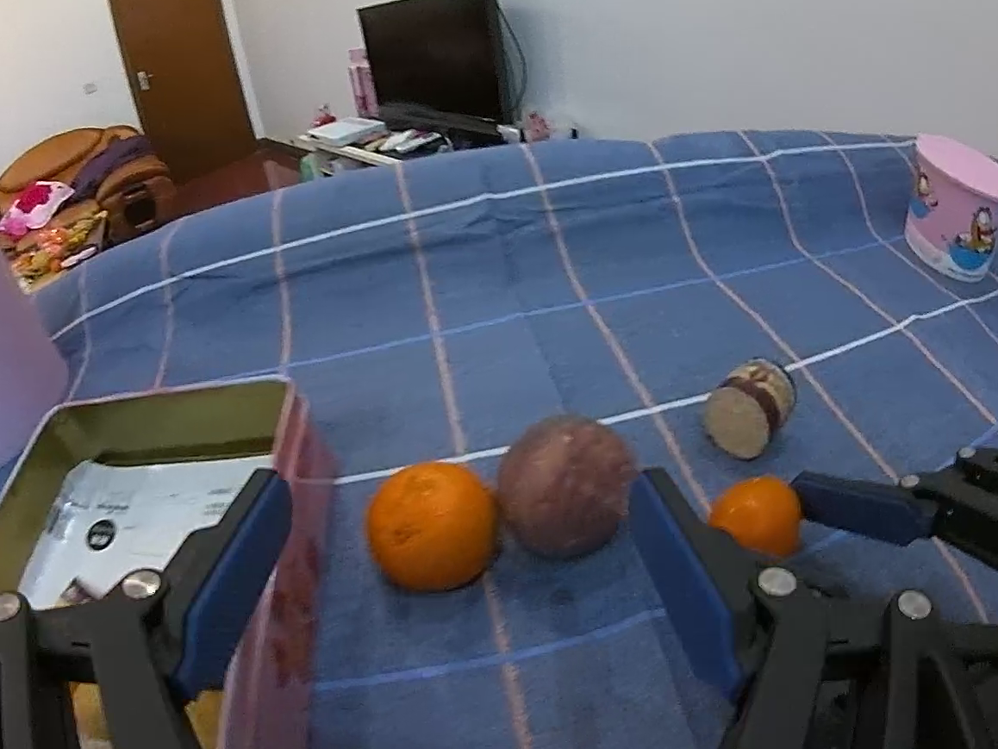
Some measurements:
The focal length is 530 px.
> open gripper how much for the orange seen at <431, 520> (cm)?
4.3 cm
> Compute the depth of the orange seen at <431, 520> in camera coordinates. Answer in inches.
6.3 in
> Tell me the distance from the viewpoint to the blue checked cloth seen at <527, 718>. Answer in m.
0.128 m
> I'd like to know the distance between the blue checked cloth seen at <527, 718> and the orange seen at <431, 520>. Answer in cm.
7.2 cm
